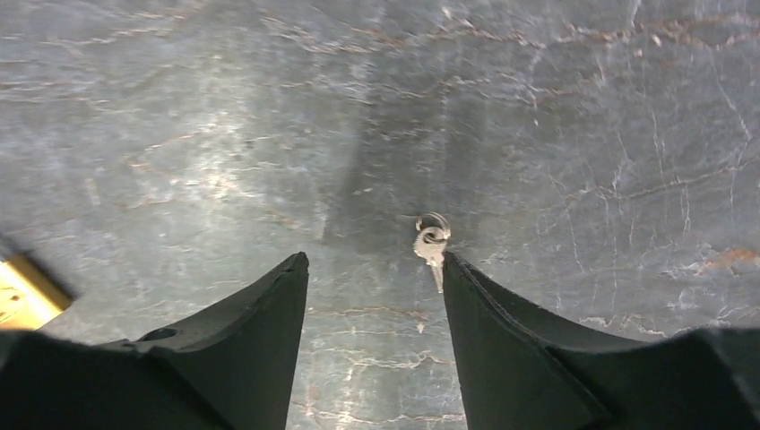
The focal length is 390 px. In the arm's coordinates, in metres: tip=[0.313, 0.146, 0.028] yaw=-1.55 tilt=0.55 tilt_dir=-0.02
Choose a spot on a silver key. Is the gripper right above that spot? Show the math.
Silver key: pixel (431, 237)
Spot straight below the gripper: (374, 239)
Gap right in the image ≈ 0.025 m
Gap up in the image ≈ 0.000 m
Image right, in the arm's axes = (cos(yaw), sin(yaw)) = (cos(-1.55), sin(-1.55)) = (0.021, -1.000)
Image up, in the arm's axes = (-sin(yaw), cos(yaw)) = (1.000, 0.021)
Move = gap right * image right + gap up * image up = 0.025 * (0.021, -1.000) + 0.000 * (1.000, 0.021) = (0.001, -0.025) m
Target = tip + move = (0.313, 0.146) + (0.001, -0.025) = (0.314, 0.121) m
Length of the move = sqrt(0.001^2 + (-0.025)^2) = 0.025 m
Lined up (within 0.02 m)? 0.025 >= 0.02, so no
